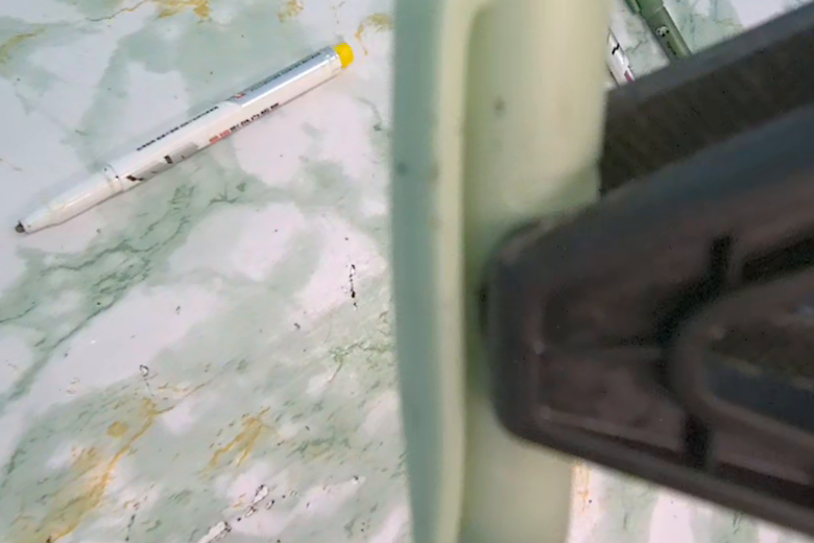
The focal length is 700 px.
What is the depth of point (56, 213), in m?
0.219
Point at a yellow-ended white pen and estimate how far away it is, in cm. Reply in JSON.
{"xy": [316, 69], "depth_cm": 27.3}
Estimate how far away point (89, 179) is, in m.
0.224
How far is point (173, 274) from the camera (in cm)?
23.4
